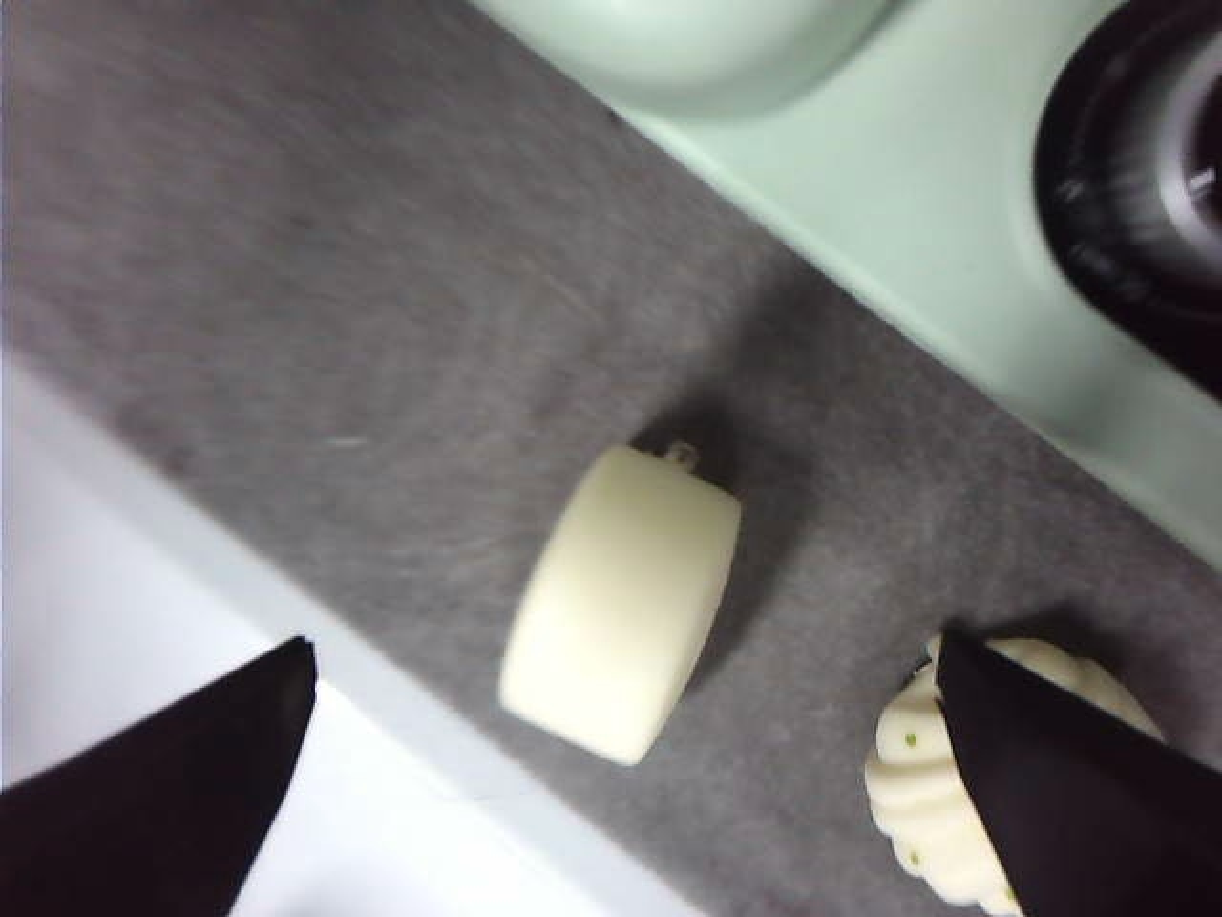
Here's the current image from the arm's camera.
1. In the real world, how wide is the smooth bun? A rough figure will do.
It measures about 4 centimetres.
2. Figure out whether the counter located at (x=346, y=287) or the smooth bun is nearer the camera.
That's the smooth bun.
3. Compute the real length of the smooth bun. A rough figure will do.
7 centimetres.
